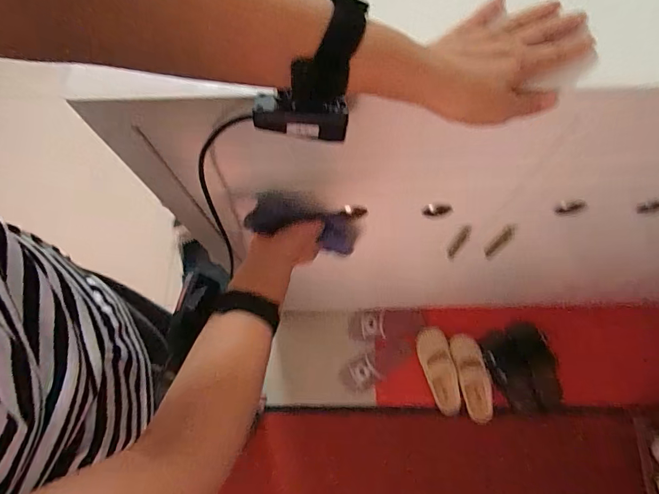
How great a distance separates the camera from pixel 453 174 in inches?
17.37

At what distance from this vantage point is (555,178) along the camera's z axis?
1.472ft

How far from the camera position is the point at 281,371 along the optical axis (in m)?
1.147

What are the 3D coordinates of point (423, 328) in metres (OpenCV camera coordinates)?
(0.256, 0.222, 1.124)

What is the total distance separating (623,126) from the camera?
0.355m

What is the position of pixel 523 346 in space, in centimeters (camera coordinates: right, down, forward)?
(55.0, 28.1, 116.9)

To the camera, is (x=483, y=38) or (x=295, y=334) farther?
(x=295, y=334)

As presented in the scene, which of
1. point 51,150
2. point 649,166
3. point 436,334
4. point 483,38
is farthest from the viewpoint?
point 436,334

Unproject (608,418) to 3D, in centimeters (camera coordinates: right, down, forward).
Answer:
(73.5, 45.1, 109.0)

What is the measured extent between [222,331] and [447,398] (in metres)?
0.883

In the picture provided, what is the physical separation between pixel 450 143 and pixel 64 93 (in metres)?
0.539

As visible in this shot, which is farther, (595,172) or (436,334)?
(436,334)

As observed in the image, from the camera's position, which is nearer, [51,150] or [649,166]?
[649,166]

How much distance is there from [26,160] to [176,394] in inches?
20.66

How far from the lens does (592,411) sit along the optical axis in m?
1.115

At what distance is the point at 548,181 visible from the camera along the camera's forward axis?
1.490 ft

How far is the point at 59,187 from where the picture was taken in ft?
2.206

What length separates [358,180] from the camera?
1.483ft

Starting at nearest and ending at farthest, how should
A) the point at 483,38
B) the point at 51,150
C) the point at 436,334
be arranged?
the point at 483,38 → the point at 51,150 → the point at 436,334

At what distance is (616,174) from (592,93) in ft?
0.530

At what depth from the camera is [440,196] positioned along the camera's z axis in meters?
0.488

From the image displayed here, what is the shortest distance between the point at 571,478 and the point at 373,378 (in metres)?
0.644

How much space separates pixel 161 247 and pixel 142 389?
14.21 inches
